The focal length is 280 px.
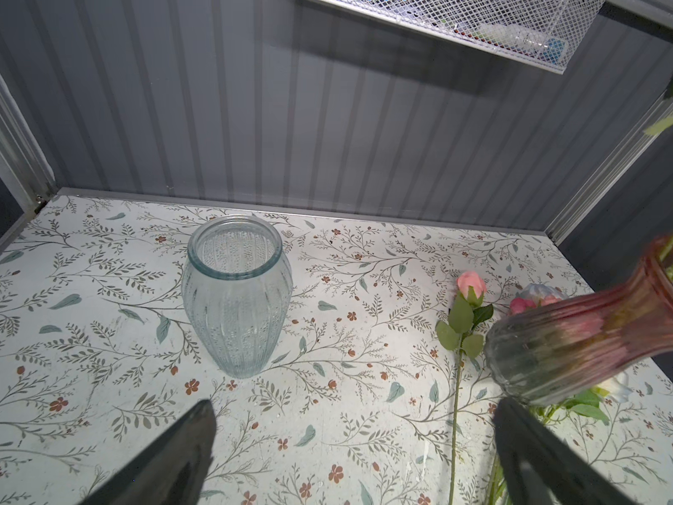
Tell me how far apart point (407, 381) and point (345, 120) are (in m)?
0.438

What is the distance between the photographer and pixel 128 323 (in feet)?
1.303

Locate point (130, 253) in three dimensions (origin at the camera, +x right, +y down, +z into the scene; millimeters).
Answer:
(-326, 1, 474)

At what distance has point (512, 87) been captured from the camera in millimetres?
518

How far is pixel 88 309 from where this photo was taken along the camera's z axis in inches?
15.80

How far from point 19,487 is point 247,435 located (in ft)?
0.646

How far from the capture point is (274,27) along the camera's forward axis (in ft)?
1.428

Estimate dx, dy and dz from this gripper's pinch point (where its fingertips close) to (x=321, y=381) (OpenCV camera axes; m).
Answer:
(-0.025, 0.113, 0.295)

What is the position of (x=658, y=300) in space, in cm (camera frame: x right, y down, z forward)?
(25.3, 3.5, 20.5)

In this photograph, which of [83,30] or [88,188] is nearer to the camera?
[83,30]

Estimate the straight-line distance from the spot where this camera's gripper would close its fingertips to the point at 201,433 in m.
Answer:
0.046

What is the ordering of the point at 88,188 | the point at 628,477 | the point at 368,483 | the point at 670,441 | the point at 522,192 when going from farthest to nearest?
1. the point at 522,192
2. the point at 88,188
3. the point at 670,441
4. the point at 628,477
5. the point at 368,483

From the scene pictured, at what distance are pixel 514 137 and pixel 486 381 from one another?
47.5 cm

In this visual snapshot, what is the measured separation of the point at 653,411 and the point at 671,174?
17.83 inches

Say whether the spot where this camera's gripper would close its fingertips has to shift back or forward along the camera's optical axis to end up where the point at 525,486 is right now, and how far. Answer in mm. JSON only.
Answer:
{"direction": "back", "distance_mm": 17}

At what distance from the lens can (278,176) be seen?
1.983 feet

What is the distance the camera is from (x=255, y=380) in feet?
1.231

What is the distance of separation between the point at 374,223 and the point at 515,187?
1.224 feet

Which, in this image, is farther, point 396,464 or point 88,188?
point 88,188

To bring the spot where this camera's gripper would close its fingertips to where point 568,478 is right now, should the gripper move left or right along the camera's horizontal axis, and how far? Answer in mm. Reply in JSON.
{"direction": "right", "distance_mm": 47}

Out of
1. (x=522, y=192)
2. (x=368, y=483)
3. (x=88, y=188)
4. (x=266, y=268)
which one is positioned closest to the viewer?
(x=266, y=268)

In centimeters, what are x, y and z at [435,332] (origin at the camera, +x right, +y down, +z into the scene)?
(17.1, 12.8, 47.5)

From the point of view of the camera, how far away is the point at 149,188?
596mm

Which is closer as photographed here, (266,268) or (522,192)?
(266,268)

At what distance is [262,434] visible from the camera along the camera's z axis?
1.105 feet

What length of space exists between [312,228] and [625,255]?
2.414 feet

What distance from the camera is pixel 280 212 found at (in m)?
0.613
